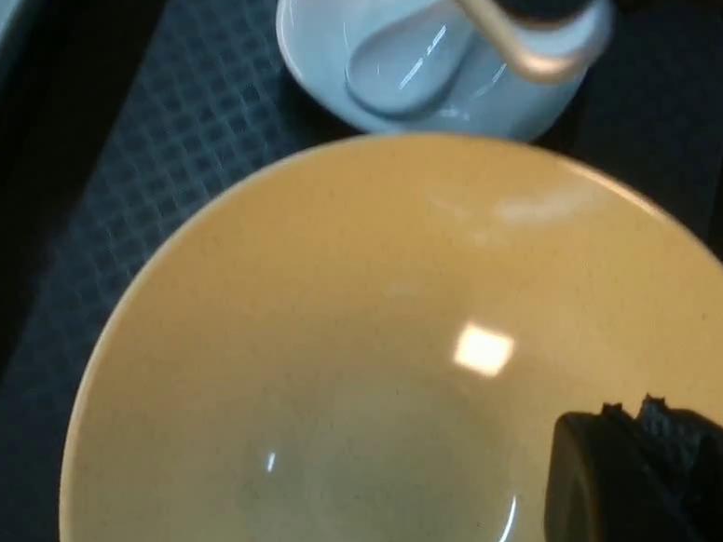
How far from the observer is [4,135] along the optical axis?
342mm

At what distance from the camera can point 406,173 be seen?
0.947ft

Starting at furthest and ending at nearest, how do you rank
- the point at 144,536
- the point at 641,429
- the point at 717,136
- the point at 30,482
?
the point at 717,136, the point at 30,482, the point at 144,536, the point at 641,429

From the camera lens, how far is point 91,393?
244mm

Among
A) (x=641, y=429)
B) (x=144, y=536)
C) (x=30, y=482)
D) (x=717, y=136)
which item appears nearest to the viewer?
(x=641, y=429)

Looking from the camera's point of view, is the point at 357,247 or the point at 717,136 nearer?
the point at 357,247

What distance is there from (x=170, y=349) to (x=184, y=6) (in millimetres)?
178

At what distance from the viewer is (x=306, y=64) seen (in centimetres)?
33.6

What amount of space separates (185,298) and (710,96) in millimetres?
254

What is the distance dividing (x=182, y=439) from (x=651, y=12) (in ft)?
0.92

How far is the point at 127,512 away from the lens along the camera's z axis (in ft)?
0.83

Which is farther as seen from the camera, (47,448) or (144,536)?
(47,448)

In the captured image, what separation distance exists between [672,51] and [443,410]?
7.66 inches

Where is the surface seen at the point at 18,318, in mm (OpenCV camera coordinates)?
(-137, 19, 329)

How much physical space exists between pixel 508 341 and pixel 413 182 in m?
0.08

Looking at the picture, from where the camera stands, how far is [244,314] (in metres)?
0.29

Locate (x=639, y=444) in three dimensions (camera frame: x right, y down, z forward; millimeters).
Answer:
(34, 22, 107)

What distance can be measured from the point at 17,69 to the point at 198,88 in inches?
2.95

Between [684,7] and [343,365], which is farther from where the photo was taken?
[684,7]

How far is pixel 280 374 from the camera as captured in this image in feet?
1.02

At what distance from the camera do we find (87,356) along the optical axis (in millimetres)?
328

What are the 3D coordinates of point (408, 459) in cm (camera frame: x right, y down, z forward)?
(1.8, 7.2, 32.5)

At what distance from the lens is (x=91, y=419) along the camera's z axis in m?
0.24
